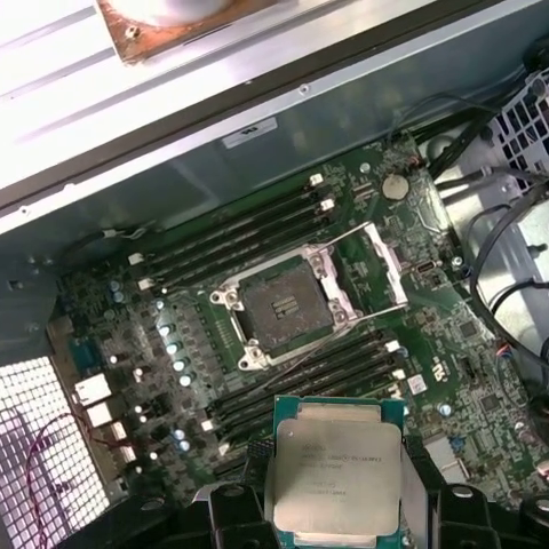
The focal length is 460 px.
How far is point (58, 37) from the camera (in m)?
0.37
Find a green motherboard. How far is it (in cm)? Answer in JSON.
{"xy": [319, 285], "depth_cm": 34.8}
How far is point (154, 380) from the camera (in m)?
0.35
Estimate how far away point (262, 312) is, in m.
0.35
